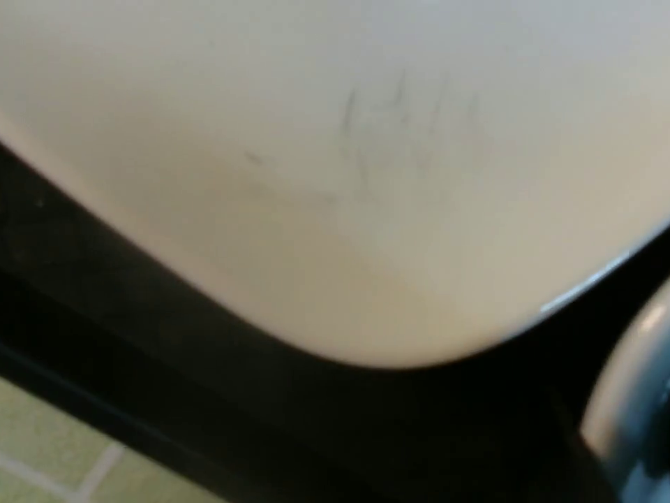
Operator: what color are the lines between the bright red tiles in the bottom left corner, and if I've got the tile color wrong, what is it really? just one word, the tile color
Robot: Green
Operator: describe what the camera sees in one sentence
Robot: A blurry close-up of a big pale dish with a rounded edge and some dark scuff marks, over a dark surface, with greenish tiles at the bottom left and part of a shiny rounded object at the right.
Operator: How far into the scene is the big white plate seen at (373, 175), counting from the camera? Answer in cm.
Robot: 10.7 cm or so.
Operator: Is the spot at pixel (465, 441) nearer the camera than the spot at pixel (229, 79), or is it the reverse?
Robot: Going with the spot at pixel (229, 79).
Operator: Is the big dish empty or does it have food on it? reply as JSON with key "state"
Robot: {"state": "empty"}
